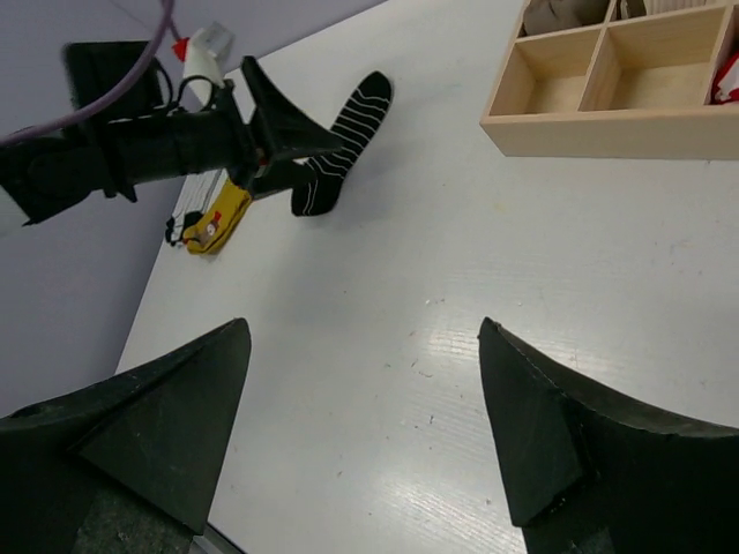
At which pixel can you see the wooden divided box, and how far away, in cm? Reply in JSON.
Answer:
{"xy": [601, 133], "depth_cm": 32.6}

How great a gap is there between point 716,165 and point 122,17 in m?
0.936

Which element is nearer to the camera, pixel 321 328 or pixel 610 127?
pixel 610 127

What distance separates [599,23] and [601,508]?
0.398m

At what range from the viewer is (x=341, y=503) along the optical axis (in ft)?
1.336

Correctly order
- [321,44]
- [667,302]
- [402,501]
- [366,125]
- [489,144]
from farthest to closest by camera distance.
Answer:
[321,44] > [366,125] > [489,144] > [402,501] > [667,302]

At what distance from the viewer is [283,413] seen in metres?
0.491

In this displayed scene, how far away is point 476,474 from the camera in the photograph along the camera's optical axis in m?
0.340

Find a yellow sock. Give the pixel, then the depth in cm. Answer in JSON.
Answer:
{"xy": [219, 219], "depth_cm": 69.6}

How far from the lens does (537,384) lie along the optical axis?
0.095m

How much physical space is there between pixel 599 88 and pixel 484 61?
0.533ft

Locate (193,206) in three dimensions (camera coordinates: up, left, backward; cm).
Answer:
(12.0, 32.5, -79.3)

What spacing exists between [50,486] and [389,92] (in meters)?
0.547

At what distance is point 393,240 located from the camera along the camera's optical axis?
47.1 centimetres

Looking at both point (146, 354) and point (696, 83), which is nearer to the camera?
point (696, 83)

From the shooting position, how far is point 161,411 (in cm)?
9.0

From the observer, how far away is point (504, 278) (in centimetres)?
37.8

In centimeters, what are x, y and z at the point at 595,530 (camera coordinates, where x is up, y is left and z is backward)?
(-4.1, -3.5, -7.2)

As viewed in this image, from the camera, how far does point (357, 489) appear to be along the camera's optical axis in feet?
1.315
